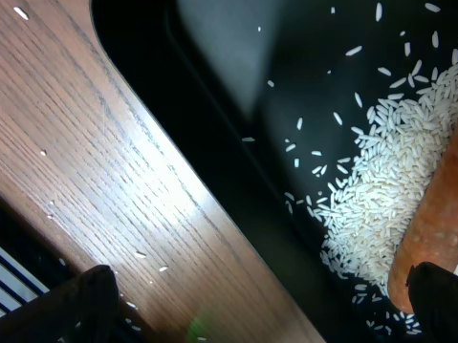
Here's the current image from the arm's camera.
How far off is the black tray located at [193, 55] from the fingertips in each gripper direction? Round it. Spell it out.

Left: three centimetres, up: six centimetres and forward: eight centimetres

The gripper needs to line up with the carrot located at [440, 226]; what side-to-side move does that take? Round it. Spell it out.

Right: eight centimetres

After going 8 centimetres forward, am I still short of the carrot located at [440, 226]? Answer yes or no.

No

